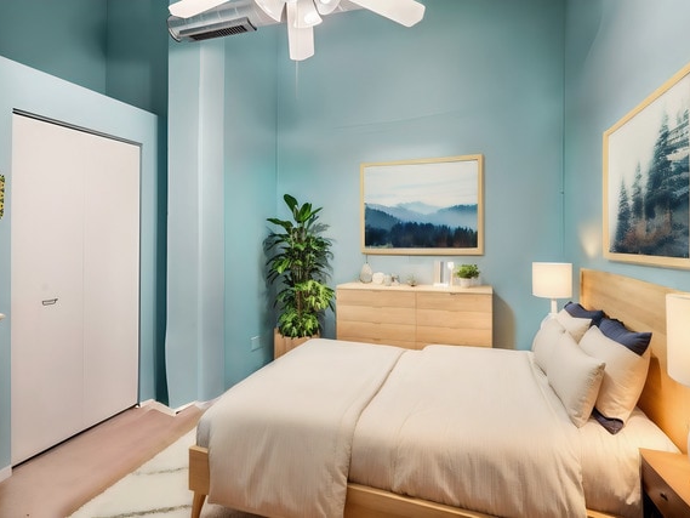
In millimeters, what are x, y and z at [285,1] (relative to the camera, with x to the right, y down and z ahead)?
(-324, -1403, 2161)

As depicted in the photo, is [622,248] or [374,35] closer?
[622,248]

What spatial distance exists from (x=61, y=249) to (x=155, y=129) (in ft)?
4.43

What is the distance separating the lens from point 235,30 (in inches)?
123

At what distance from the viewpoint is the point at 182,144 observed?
3291 mm

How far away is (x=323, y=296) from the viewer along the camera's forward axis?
161 inches

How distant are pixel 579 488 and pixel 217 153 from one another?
3.30 metres

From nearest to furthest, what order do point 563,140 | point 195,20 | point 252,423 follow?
point 252,423 → point 195,20 → point 563,140

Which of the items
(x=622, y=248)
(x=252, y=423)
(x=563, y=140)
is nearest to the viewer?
(x=252, y=423)

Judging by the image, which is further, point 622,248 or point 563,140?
point 563,140

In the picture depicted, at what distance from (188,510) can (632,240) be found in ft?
8.86

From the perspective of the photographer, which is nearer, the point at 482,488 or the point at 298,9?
the point at 482,488

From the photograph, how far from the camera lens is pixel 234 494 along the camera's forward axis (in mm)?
1759

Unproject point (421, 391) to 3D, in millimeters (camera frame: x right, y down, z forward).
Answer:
(398, 688, 2064)

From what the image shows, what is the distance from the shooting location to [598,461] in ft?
4.89

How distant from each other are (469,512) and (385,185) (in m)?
3.17

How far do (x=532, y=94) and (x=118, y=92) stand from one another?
3979mm

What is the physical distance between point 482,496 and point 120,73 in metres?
4.50

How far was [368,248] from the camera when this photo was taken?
4.23 metres

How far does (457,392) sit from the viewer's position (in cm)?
204

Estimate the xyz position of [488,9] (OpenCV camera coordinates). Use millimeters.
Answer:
(1385, -2417, 3840)

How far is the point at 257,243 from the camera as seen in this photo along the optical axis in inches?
162

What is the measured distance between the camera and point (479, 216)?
12.7 ft
